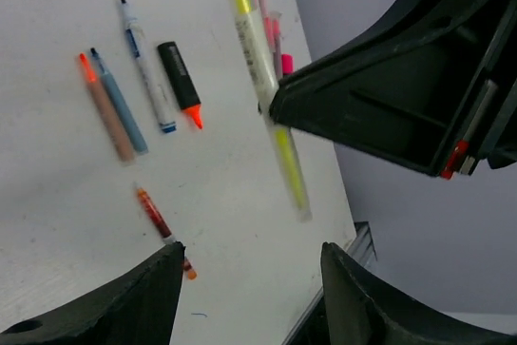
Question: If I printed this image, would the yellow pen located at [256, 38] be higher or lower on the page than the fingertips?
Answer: Higher.

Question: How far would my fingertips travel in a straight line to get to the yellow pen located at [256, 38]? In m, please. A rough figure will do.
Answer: 0.08 m.

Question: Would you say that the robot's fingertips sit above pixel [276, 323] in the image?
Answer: Yes.

